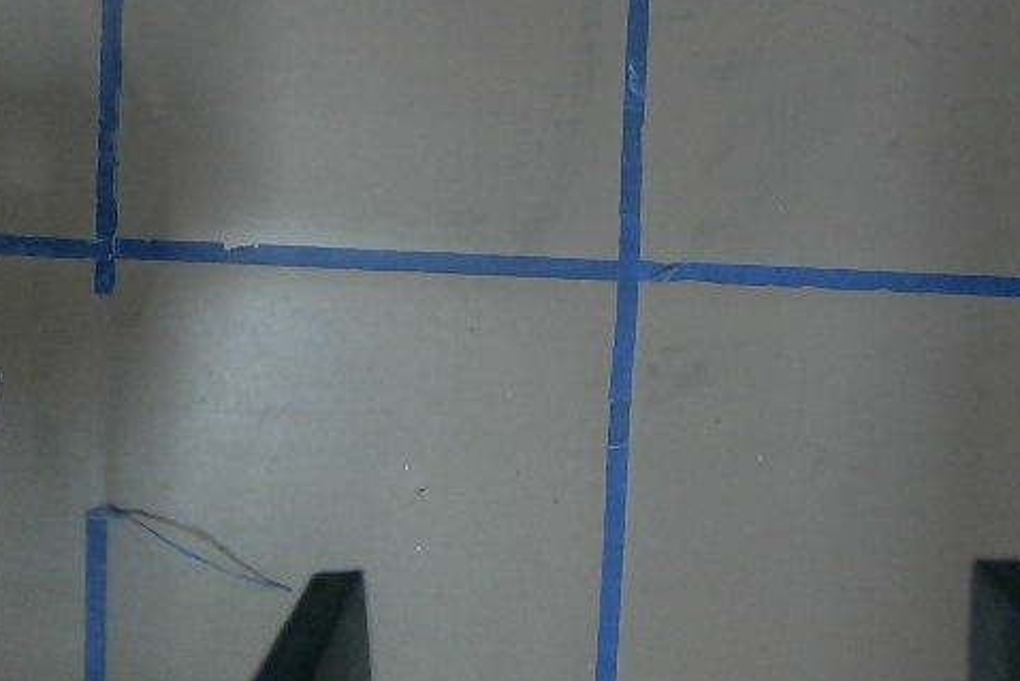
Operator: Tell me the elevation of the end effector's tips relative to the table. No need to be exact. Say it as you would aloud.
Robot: three hundred fifteen millimetres
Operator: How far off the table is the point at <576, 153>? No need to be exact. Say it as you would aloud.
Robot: zero millimetres
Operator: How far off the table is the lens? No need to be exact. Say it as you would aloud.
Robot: four hundred seventy-one millimetres
